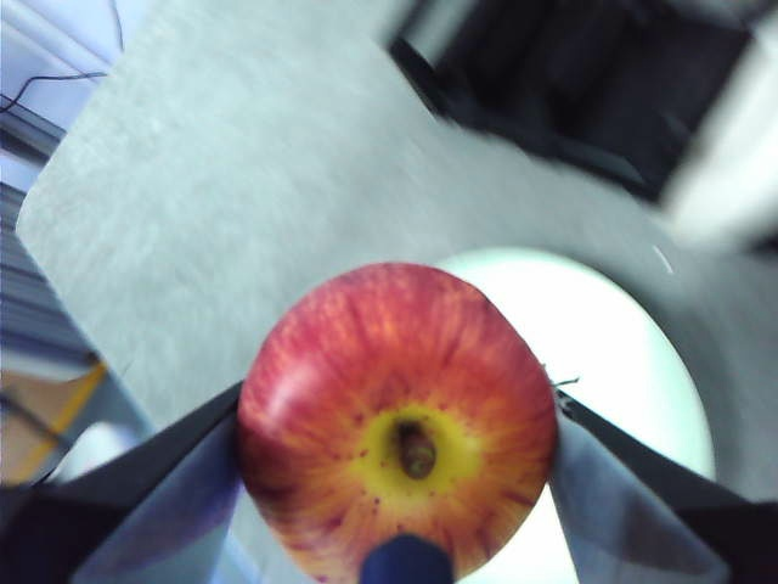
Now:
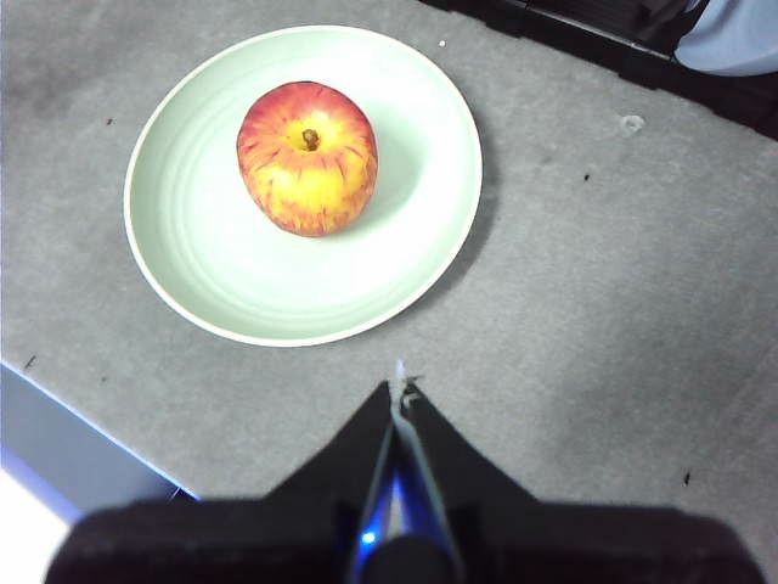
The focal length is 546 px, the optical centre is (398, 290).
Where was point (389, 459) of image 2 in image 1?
on the gripper
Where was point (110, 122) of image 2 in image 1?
hidden
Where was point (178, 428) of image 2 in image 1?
out of view
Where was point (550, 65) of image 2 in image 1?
out of view
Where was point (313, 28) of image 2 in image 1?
[511, 258]
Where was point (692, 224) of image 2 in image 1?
out of view
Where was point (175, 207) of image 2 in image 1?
hidden
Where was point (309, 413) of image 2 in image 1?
out of view
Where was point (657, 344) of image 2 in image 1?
out of view
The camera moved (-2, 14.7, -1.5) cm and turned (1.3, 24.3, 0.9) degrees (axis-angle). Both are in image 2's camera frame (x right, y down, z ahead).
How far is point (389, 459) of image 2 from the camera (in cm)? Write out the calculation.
Match in image 1: it moves with the camera, so can't triangulate
Depth by eye ~ 10.9 cm
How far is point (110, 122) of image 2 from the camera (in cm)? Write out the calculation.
Match in image 1: hidden, so can't triangulate
Depth by eye ~ 35.4 cm
